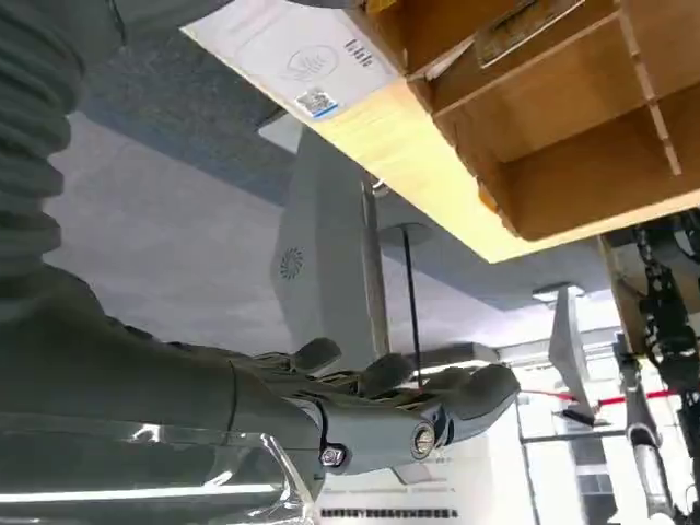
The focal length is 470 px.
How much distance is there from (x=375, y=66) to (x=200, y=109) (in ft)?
4.352

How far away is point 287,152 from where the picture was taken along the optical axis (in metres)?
1.710

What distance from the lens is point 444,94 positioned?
24.7cm

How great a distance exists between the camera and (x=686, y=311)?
1.854 m

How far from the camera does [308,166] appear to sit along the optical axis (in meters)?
1.390

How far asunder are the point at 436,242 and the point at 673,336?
3.729 feet

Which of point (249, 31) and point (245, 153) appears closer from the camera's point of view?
point (249, 31)

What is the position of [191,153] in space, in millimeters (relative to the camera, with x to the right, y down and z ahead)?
(-551, -382, 1691)

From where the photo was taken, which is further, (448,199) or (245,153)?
(245,153)

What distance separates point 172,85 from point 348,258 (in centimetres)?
71.0

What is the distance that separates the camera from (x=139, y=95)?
1421 mm

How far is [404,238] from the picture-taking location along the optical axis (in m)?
2.447

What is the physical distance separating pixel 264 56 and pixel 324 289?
3.576ft

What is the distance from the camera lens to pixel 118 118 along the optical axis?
151.2 cm

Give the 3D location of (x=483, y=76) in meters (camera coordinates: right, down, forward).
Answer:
(0.067, -0.093, 0.232)

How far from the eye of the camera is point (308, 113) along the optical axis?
0.333 meters

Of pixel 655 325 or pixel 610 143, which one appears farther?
pixel 655 325

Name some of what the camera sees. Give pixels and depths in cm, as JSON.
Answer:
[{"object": "card", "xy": [524, 28], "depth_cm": 18.5}]
